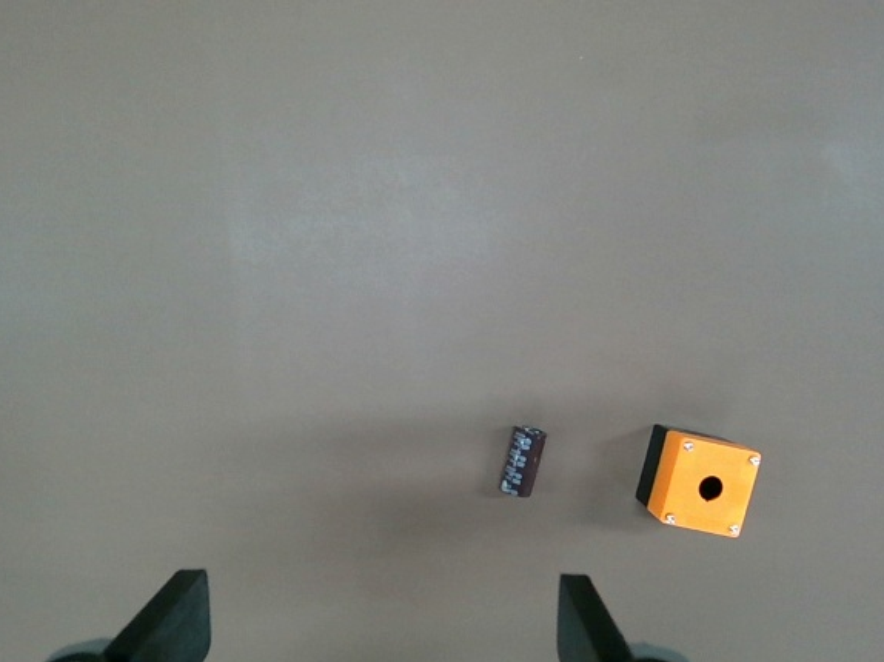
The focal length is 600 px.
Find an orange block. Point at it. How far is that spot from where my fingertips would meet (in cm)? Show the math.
Where the fingertips would meet: pixel (389, 588), depth ≈ 16.4 cm
Orange block: pixel (696, 478), depth ≈ 50.5 cm
Ahead = object depth − fingertip depth = 50.5 − 16.4 = 34.1 cm
Right of the fingertips ≈ 23.9 cm
Down from the fingertips ≈ 3.1 cm
Total distance = √(ahead² + right² + down²) = √(34.1² + 23.9² + 3.1²) = 41.8 cm
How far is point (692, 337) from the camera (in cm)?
55.3
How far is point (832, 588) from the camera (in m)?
0.585
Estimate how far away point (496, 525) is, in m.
0.573
